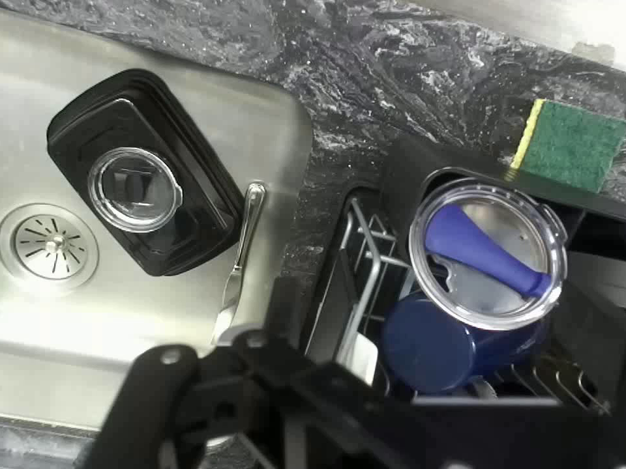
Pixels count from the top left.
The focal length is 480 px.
Operator: Assuming x increases rightward, does the round lid at [134, 191] have a larger x-coordinate than the image's centre pixel?
Robot: No
Operator: Which is nearer the left edge of the frame, the round lid at [134, 191] or the knife at [246, 238]?
Robot: The round lid
